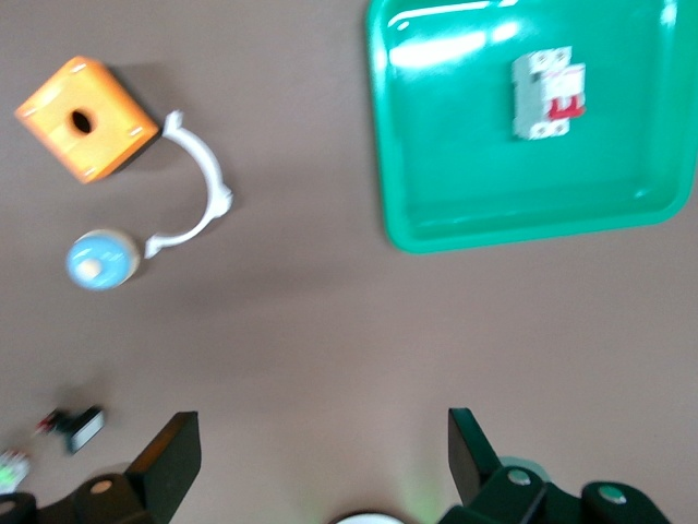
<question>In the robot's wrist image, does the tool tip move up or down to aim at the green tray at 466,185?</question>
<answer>up</answer>
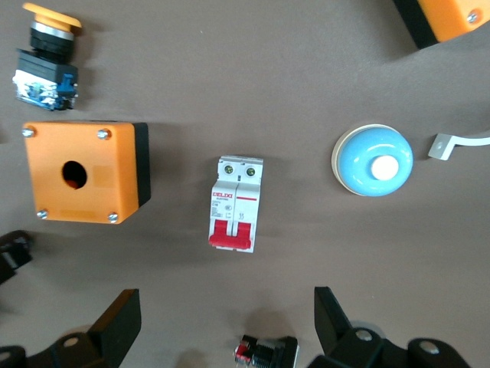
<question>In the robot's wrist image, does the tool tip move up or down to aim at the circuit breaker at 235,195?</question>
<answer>up</answer>
